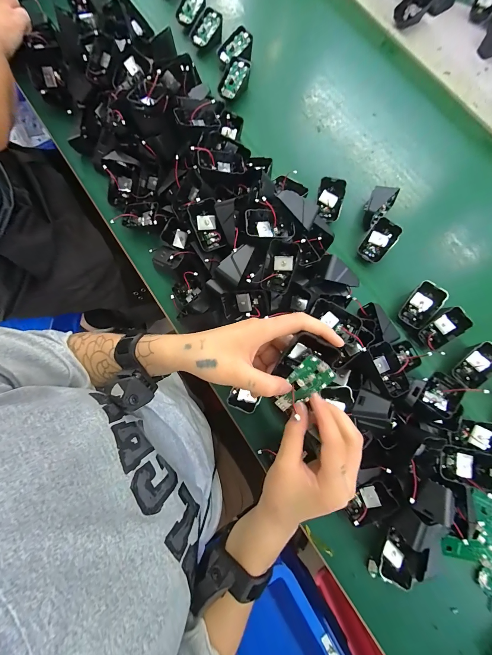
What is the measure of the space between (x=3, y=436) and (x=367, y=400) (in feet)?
1.193

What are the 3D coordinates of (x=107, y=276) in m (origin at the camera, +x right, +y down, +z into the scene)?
(-0.290, -0.107, 0.557)

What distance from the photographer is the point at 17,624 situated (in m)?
0.131

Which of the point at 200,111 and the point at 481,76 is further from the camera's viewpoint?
the point at 481,76

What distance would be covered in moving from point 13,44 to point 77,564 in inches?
31.63

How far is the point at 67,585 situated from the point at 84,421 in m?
0.110

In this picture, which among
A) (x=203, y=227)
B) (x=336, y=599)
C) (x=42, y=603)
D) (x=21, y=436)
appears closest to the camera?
(x=42, y=603)

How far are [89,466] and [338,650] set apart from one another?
57.5 cm

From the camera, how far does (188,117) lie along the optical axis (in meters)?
0.446

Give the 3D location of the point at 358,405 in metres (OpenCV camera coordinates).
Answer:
(0.148, 0.103, 0.351)

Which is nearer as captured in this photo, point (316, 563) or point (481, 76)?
point (481, 76)

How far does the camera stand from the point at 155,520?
0.233 meters

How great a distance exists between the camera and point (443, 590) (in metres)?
0.361

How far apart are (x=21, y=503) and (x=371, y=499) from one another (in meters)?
0.390

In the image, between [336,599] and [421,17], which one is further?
[336,599]

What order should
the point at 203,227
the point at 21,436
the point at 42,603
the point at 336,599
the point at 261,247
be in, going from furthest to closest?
the point at 336,599 > the point at 203,227 > the point at 261,247 > the point at 21,436 > the point at 42,603

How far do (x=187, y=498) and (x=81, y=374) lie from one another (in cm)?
18.8

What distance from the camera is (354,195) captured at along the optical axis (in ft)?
1.609

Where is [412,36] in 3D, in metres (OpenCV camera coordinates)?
(0.353, -0.616, 0.563)

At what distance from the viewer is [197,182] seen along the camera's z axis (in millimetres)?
406

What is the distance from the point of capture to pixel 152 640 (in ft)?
0.583

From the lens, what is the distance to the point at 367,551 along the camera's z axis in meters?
0.370

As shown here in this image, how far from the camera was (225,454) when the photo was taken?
53.6cm
